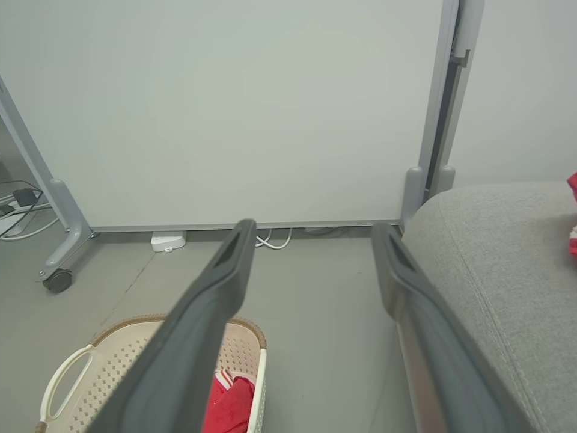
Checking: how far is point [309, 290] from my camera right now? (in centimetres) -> ~73.3 centimeters.
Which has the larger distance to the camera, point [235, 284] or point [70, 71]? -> Point [70, 71].
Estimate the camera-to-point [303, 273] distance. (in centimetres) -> ~77.9 centimeters.
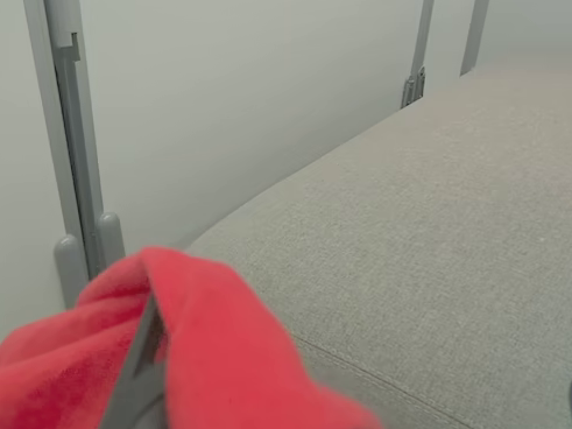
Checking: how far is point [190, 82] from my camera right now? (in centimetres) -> ~88.0 centimeters.
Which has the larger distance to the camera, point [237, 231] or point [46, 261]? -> Point [46, 261].
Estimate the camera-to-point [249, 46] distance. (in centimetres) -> ~97.6 centimeters.
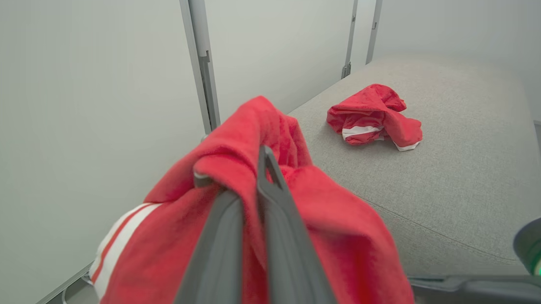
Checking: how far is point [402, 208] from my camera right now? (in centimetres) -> ~38.8 centimeters.
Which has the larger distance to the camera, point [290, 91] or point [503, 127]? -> Point [290, 91].
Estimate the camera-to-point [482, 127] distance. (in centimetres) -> ~52.4 centimeters.
